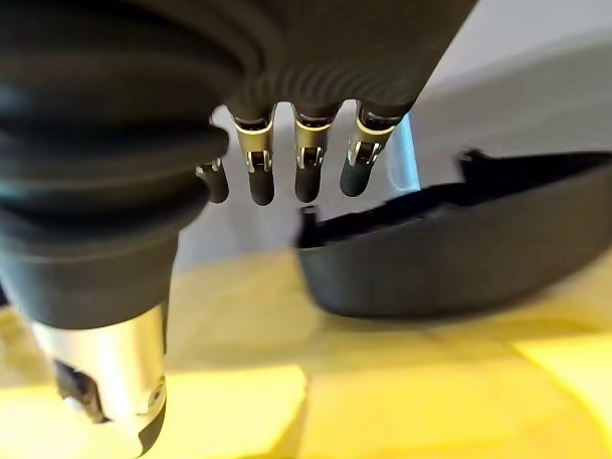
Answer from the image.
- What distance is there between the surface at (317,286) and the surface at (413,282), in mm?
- roughly 58 millimeters
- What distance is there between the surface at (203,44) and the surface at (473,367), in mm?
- roughly 158 millimeters
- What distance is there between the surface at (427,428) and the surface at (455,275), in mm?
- roughly 82 millimeters
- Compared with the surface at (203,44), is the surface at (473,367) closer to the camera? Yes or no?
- no
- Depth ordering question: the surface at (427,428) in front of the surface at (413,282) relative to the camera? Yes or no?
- yes
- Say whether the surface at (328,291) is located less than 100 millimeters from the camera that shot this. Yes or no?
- no
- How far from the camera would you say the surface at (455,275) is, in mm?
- roughly 176 millimeters
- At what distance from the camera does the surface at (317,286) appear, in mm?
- roughly 201 millimeters
